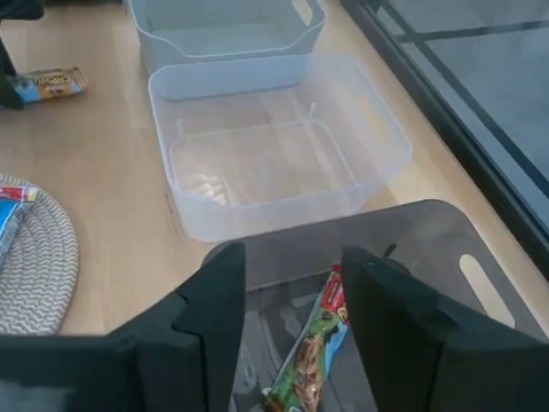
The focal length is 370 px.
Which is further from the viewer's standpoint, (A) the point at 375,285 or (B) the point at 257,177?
(B) the point at 257,177

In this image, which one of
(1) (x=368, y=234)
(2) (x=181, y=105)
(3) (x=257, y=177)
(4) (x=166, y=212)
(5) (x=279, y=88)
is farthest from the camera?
(5) (x=279, y=88)

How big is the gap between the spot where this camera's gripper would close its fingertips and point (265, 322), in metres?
0.19

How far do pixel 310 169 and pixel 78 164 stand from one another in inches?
8.77

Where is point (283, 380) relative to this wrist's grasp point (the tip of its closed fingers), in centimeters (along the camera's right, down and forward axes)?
(0.0, 9.8, 13.9)

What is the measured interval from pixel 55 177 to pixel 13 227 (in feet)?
0.21

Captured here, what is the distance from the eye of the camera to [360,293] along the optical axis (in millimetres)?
90

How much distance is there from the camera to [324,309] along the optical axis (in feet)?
0.90

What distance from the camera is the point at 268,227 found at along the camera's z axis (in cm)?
32.9

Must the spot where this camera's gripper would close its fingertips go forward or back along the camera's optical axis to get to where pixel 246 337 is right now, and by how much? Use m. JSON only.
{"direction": "forward", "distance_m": 0.170}

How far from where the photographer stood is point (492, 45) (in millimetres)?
2361

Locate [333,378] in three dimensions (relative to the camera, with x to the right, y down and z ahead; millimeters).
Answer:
(43, 125, 272)

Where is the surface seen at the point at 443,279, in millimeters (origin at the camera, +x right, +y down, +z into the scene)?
(132, 58, 298)

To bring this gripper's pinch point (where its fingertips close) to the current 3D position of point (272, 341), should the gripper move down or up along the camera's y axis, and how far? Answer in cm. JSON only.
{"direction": "down", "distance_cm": 8.4}

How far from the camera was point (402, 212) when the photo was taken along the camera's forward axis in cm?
27.6

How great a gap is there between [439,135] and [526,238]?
14.3 cm

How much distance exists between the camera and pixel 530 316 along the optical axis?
0.797 ft

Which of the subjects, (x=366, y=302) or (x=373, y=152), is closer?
(x=366, y=302)

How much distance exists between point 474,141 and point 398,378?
1.341 ft

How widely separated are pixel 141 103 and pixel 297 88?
180 mm

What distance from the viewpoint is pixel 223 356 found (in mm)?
81

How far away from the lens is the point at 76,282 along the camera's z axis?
0.912 ft

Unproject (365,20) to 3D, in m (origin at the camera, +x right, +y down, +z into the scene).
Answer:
(0.127, -0.262, 0.527)

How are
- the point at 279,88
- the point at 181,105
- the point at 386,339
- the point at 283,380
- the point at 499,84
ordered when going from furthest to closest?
1. the point at 499,84
2. the point at 279,88
3. the point at 181,105
4. the point at 283,380
5. the point at 386,339

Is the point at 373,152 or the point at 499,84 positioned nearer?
the point at 373,152

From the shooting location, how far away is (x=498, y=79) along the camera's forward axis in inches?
85.40

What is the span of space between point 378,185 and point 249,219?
12.2 cm
